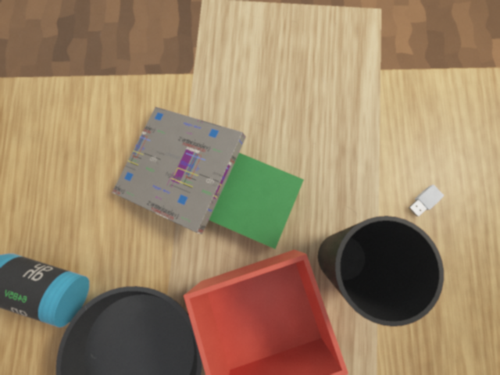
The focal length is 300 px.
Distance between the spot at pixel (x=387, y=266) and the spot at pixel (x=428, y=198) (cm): 9.6 centimeters
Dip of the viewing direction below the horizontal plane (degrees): 81°
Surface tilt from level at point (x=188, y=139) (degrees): 18°
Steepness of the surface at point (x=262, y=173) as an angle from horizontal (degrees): 0°
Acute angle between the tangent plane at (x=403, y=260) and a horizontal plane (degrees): 84°
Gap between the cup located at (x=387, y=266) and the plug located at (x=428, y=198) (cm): 6.0 centimeters
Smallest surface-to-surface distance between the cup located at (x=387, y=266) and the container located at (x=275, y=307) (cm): 1.1 centimeters
